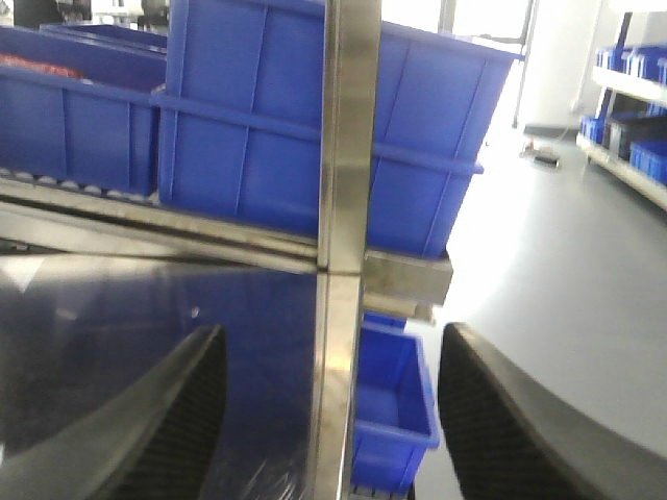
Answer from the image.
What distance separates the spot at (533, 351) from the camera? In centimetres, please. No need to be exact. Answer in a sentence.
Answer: The spot at (533, 351) has a depth from the camera of 206 cm.
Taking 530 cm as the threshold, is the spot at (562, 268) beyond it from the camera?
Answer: no
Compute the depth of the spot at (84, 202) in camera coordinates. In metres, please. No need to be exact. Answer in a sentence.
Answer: Seen from the camera, the spot at (84, 202) lies at a depth of 0.75 m.
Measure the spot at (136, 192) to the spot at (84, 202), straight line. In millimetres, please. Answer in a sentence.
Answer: The estimated distance from the spot at (84, 202) to the spot at (136, 192) is 106 mm.
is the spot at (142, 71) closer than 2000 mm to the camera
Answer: yes
